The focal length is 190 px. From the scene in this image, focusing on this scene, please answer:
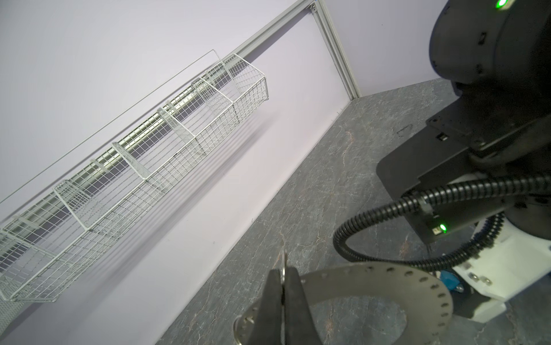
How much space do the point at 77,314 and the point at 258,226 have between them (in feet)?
1.482

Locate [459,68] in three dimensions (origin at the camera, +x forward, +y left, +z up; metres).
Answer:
(0.121, -0.114, 0.059)

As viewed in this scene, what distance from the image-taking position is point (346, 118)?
74.3cm

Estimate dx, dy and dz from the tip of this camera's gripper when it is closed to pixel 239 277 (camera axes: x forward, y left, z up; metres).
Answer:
(0.390, 0.097, -0.201)

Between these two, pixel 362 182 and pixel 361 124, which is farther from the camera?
pixel 361 124

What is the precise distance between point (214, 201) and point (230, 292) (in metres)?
0.238

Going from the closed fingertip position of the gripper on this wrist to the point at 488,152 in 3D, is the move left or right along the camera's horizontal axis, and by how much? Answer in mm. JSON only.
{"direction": "right", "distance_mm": 119}

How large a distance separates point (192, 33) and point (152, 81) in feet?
0.525

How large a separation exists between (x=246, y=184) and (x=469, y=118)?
0.569 metres

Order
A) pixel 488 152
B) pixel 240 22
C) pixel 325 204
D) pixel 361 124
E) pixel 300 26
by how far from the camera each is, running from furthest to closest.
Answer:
pixel 300 26, pixel 361 124, pixel 240 22, pixel 325 204, pixel 488 152

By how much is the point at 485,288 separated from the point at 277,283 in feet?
0.624

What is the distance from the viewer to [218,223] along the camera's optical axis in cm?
59.9

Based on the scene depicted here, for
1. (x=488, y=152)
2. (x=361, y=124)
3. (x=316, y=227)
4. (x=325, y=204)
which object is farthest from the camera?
(x=361, y=124)

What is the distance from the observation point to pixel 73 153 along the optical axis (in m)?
0.399

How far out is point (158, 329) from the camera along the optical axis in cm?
52.1

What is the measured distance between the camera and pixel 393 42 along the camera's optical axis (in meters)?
0.644

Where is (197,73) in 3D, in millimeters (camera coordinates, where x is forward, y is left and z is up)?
(508, 215, 238)

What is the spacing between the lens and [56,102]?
38.1 cm

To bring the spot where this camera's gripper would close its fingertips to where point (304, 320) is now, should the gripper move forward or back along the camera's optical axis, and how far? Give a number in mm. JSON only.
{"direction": "back", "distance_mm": 30}

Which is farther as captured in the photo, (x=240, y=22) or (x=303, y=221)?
(x=240, y=22)

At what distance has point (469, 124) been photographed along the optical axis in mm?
123

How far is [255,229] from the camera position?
586 millimetres

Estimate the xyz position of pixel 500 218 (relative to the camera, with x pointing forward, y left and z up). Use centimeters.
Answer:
(13.0, -14.9, -3.0)

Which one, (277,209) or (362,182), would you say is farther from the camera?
(277,209)

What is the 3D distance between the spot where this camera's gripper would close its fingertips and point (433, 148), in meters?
0.127

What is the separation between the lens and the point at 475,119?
4.82 inches

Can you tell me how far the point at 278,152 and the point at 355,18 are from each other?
509mm
